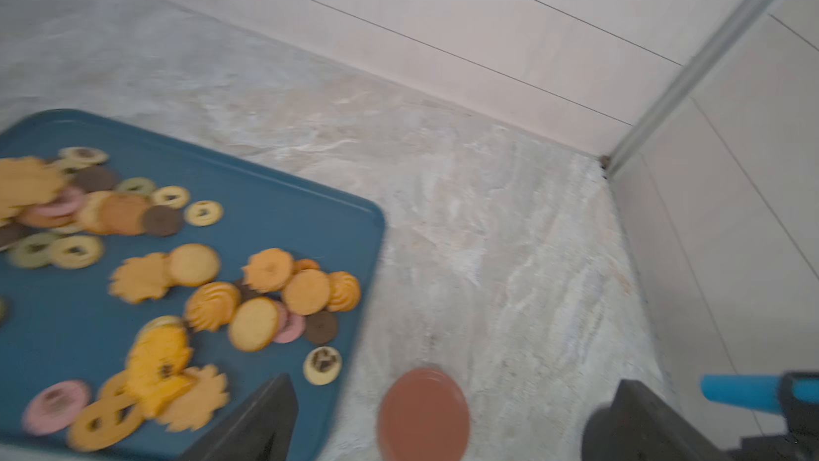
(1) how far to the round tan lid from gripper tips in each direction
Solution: 26 millimeters left, 209 millimeters down and 131 millimeters forward
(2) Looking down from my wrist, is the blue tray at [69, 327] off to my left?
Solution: Yes
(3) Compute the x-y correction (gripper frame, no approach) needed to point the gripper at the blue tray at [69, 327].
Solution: 310 millimeters left and 113 millimeters down
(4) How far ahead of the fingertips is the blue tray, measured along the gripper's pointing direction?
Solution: 133 millimeters
